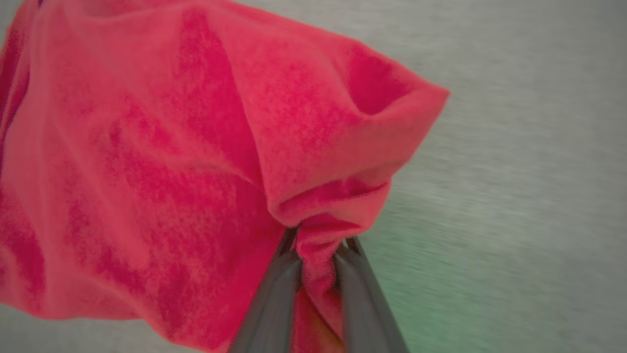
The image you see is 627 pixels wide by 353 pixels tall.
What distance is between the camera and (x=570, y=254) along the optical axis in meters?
0.10

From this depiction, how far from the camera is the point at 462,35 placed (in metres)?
0.12

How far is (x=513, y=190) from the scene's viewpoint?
0.11 m

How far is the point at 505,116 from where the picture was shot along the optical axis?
0.11 metres

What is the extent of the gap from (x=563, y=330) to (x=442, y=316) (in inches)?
2.07

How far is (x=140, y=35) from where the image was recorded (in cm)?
12.2

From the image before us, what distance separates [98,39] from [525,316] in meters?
0.25

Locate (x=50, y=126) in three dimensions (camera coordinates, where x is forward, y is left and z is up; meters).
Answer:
(0.131, 0.150, 0.028)

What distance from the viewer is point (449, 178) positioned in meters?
0.11

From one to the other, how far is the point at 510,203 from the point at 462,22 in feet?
0.32

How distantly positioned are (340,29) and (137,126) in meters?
0.12

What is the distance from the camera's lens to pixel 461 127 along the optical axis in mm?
115

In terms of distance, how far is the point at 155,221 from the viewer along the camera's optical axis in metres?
0.12

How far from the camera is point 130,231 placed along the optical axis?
11.8 centimetres

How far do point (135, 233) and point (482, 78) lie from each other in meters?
0.19

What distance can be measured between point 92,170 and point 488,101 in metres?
0.21

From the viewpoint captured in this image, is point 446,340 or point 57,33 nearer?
point 446,340

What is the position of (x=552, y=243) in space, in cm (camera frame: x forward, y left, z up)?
(10.3, -10.7, -3.1)

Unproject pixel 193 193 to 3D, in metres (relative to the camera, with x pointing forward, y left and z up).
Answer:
(0.116, 0.057, -0.009)

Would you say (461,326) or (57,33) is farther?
(57,33)
